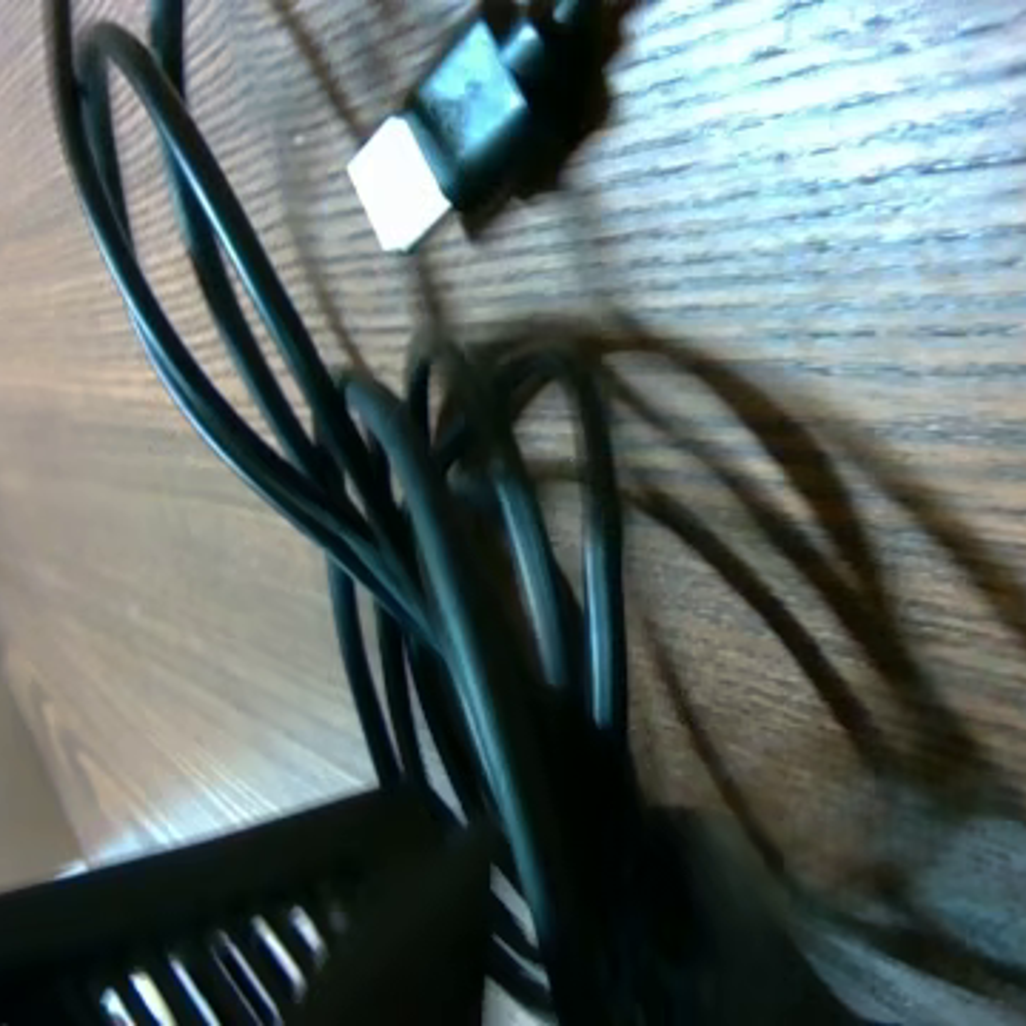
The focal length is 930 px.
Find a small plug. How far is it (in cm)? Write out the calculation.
Position in the image: (483, 132)
Endpoints: (428, 71), (558, 178)
Apparent size = √((558 − 428)² + (178 − 71)²) = 168 px
True size ≈ 1.8 cm
Distance = focal length × true size / apparent size = 930 × 1.8 / 168 = 10.0 cm
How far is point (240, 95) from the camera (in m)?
0.14
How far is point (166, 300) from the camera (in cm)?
19.1
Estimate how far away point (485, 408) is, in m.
0.12
